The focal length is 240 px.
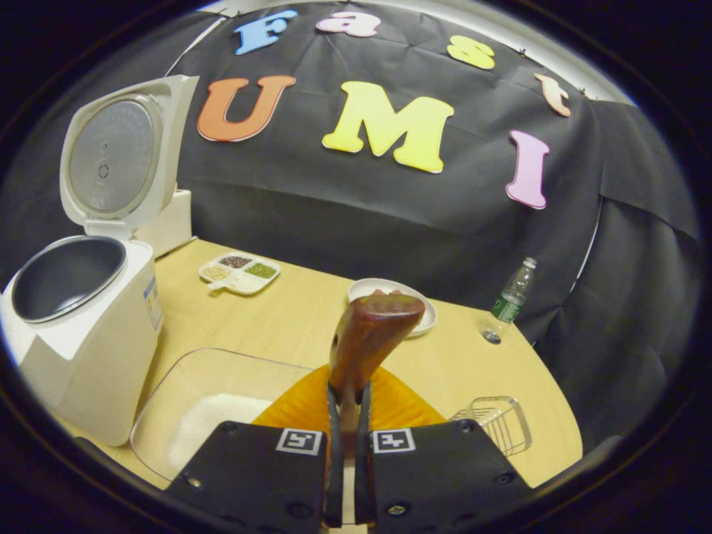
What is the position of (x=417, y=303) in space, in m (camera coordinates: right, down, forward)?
(0.024, 0.016, 0.089)

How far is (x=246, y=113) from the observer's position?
0.550m

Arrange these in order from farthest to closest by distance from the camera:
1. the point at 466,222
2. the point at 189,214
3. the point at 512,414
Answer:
1. the point at 466,222
2. the point at 189,214
3. the point at 512,414

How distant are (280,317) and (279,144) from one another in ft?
1.850

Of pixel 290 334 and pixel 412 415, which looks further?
pixel 290 334

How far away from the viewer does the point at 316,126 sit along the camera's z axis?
23.11 inches

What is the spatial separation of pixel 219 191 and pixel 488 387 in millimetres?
912

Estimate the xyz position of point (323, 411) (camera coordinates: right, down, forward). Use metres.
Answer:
(-0.013, 0.072, 0.085)

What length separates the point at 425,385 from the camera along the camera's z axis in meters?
0.317

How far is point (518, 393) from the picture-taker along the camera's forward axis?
306 millimetres

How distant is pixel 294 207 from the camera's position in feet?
2.188

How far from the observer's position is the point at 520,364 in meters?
0.393

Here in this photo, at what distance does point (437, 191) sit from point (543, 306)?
2.303 ft

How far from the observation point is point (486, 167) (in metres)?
0.607

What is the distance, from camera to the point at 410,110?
567 mm

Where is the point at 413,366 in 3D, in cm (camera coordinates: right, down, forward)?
(9.7, 18.6, 35.8)

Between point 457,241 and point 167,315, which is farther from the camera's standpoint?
point 457,241

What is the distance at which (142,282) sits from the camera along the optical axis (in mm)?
185

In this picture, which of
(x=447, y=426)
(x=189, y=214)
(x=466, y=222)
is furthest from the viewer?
(x=466, y=222)

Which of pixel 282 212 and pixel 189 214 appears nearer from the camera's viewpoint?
pixel 189 214

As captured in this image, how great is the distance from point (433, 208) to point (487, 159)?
0.913 ft

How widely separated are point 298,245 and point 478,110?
800mm

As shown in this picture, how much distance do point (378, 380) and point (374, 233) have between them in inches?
23.77
